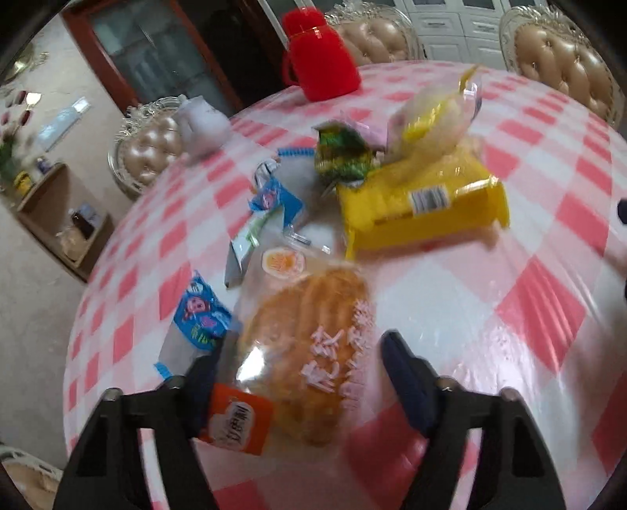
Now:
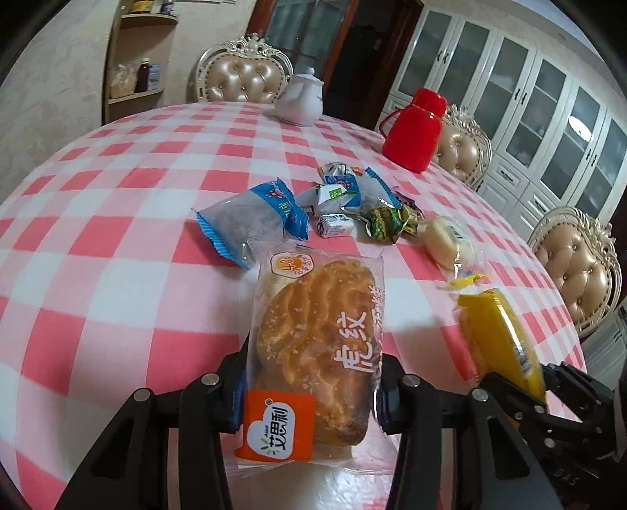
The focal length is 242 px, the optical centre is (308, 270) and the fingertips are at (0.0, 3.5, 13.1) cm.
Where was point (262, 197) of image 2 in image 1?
[180, 328]
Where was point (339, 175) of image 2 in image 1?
[263, 185]
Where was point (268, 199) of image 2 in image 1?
[184, 327]
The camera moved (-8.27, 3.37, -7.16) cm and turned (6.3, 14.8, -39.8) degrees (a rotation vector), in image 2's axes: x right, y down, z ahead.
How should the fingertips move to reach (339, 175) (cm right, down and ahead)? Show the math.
In image 1: (263, 185)
Lens distortion: small
With the camera's turn undone = (263, 185) rotated by (-6.3, -14.8, 39.8) degrees = (261, 179)
Shift in x = 261 - 339 = -78 px
Pixels from centre = 261 - 308 = -47 px
Depth = (focal length · move right - pixels from centre · move ahead) / shift = (242 · (-8.27) - (-47) · (-7.16)) / (-78) = (-2001.34 - 336.52) / (-78) = -2337.86 / (-78) = 30.0 cm
Right of the camera ≈ 4.1 cm
Down from the camera ≈ -12.5 cm
From the fingertips = (right, down, depth) - fingertips = (4.1, -12.5, 30.0) - (0.0, 3.5, 13.1) = (4.1, -16.0, 16.9) cm
Between the fingers? no
